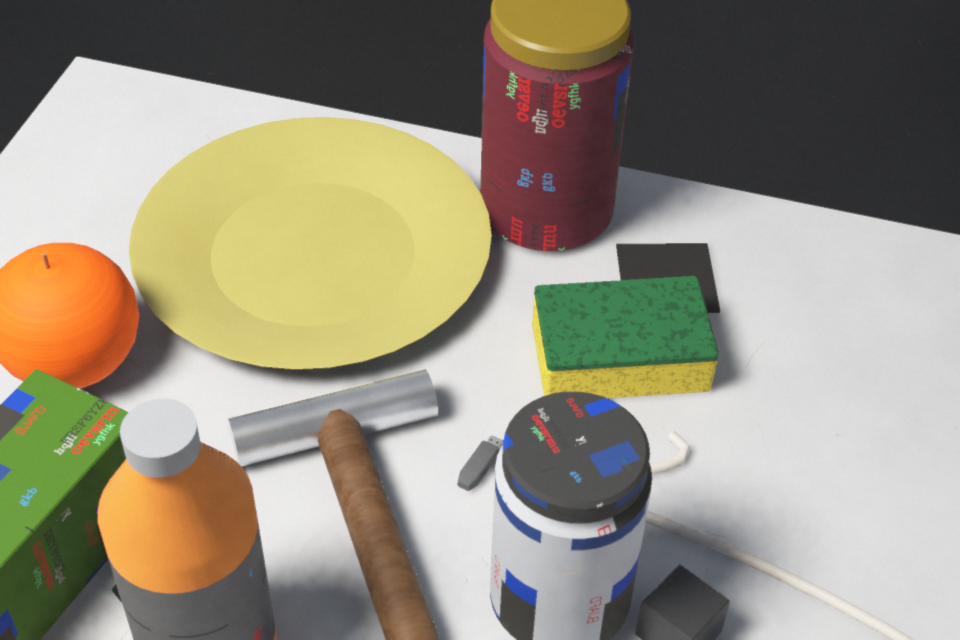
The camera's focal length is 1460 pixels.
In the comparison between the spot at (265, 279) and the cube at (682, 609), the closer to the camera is the cube at (682, 609).
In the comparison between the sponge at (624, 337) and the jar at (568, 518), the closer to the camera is the jar.
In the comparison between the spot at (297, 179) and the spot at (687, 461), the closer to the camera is the spot at (687, 461).
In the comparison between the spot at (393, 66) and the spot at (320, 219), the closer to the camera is the spot at (320, 219).
